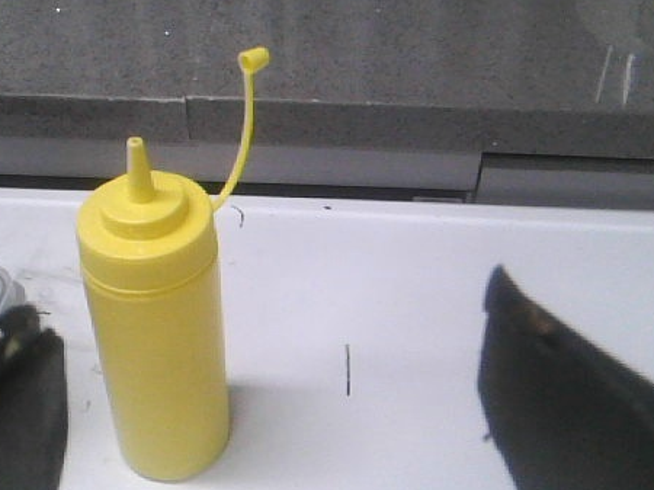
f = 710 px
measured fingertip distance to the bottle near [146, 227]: 18 centimeters
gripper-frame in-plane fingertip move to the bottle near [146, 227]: 5 centimeters to the left; 6 centimeters down
